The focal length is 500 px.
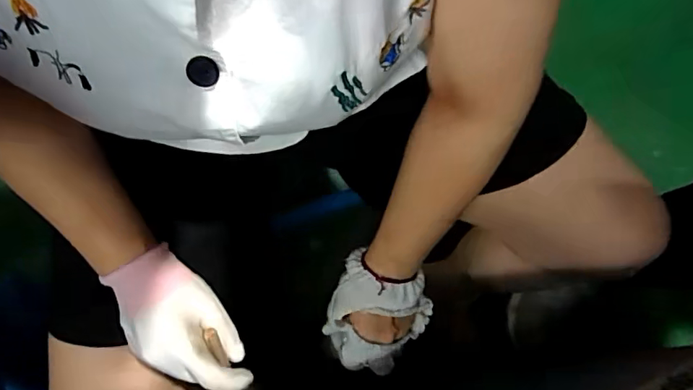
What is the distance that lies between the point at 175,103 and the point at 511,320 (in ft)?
2.612

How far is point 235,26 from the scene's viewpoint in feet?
0.826

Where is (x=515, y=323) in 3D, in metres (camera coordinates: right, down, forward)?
(0.294, 0.228, 0.899)

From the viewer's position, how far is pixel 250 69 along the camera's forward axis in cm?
26.6

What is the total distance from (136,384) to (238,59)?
0.300 meters

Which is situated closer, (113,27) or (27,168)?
(113,27)

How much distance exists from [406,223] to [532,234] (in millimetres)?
193

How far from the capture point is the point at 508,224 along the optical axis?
56.5cm

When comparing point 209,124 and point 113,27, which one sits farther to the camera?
point 209,124

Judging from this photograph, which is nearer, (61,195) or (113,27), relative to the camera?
(113,27)

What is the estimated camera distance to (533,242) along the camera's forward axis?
0.557m

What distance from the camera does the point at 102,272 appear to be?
37.1 cm

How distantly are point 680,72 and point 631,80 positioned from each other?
3.66 inches

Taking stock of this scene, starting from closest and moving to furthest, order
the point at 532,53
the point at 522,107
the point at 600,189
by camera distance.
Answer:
1. the point at 532,53
2. the point at 522,107
3. the point at 600,189

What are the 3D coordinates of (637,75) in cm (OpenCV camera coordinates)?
(67.6, -27.3, 128.2)

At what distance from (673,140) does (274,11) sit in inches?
50.97

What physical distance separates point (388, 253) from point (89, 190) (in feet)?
0.850

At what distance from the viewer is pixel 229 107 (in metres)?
0.275

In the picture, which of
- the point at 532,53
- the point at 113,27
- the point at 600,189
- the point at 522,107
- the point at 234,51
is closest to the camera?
the point at 113,27

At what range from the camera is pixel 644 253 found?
1.644 feet

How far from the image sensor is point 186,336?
0.355 metres

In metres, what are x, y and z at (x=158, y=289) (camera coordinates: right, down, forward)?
(-0.144, 0.072, 0.365)

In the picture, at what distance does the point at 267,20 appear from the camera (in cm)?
25.0
